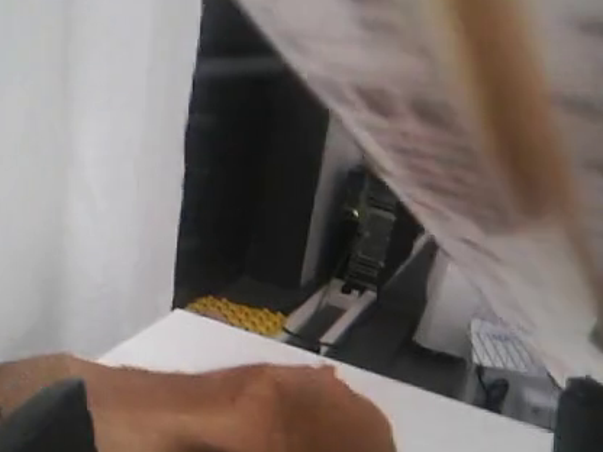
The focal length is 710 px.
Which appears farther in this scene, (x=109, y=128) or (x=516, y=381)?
(x=516, y=381)

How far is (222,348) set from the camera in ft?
2.343

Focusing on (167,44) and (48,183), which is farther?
(167,44)

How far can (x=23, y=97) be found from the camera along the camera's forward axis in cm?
61.4

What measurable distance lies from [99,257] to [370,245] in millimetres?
1873

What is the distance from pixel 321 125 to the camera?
2315mm

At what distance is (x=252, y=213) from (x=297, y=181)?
0.191 meters

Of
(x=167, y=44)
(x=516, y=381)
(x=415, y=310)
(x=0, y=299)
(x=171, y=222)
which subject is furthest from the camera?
(x=415, y=310)

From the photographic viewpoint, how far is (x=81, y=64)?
66.2 centimetres

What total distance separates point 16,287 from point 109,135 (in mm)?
173

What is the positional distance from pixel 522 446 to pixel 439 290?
1.627m

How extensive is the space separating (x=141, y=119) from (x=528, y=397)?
1.444 m

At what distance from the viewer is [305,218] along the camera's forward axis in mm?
2428

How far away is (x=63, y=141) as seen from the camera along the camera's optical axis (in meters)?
0.671

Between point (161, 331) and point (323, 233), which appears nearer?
point (161, 331)

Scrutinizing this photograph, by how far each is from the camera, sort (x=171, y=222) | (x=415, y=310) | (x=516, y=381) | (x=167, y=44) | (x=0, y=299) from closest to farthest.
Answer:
(x=0, y=299), (x=167, y=44), (x=171, y=222), (x=516, y=381), (x=415, y=310)

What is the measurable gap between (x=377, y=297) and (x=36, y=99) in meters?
2.073

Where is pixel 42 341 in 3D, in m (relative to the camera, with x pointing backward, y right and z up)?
(-0.728, -0.261, -0.117)

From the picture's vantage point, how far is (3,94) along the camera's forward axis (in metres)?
0.595

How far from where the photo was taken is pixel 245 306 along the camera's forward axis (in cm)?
235.7

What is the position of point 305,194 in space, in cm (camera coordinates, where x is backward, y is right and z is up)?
(-240.2, 1.2, 10.5)

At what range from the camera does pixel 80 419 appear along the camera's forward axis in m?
0.110

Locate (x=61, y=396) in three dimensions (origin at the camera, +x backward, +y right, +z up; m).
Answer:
(-0.108, -0.036, -0.026)
